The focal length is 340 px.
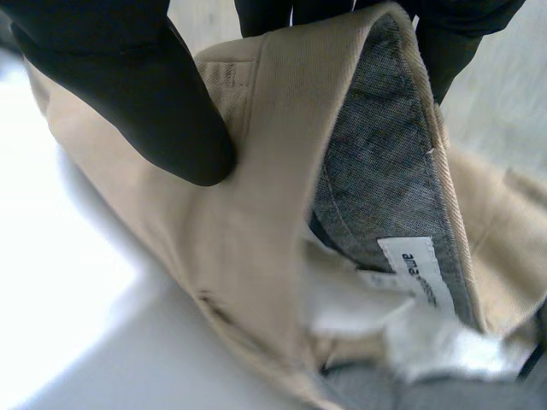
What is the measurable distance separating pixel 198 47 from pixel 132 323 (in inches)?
24.79

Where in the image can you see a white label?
(416,270)

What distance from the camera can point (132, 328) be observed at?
127 mm

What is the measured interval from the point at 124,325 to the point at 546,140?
572mm

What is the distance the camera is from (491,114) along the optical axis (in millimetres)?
485

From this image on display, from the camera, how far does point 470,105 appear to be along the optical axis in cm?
49.2

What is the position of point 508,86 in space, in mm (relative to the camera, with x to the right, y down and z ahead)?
(333, -162, 466)

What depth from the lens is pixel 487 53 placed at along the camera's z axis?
465 millimetres

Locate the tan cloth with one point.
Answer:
(249, 248)

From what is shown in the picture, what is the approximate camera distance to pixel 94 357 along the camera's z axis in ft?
0.380

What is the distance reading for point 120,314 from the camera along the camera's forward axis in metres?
0.129

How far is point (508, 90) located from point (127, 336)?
557 mm

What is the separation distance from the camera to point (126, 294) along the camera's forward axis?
0.445 feet

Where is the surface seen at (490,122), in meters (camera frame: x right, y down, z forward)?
(0.321, -0.117, 0.488)

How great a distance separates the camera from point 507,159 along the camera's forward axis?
0.491 m
